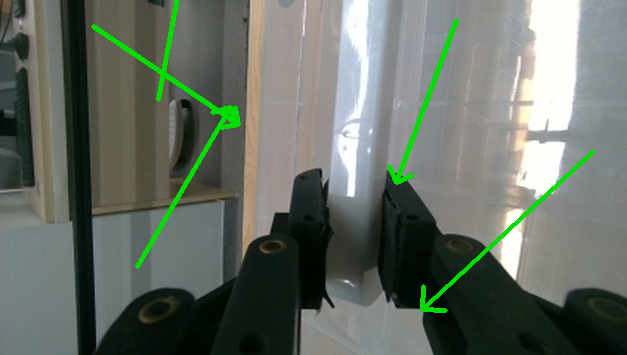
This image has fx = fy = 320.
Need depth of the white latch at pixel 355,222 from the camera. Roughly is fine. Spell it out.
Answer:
ten centimetres
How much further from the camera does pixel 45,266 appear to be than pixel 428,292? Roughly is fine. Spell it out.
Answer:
one hundred centimetres
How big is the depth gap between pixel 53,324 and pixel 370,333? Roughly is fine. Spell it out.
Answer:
seventy-seven centimetres
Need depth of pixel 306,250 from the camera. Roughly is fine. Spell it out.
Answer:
eight centimetres
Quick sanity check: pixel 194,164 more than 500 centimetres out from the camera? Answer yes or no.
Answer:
no
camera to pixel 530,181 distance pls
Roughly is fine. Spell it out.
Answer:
twenty-four centimetres
